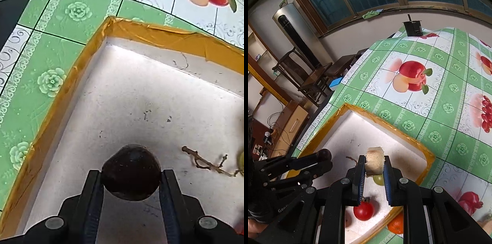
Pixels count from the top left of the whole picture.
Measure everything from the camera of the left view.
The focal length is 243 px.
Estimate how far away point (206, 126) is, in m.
0.177
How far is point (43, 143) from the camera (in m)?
0.128
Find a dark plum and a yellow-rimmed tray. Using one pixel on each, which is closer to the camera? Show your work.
Dark plum: at (131, 177), depth ≈ 11.3 cm
Yellow-rimmed tray: at (162, 36), depth ≈ 16.5 cm
Compare the depths: 11.3 < 16.5
Closer: dark plum
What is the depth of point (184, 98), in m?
0.183
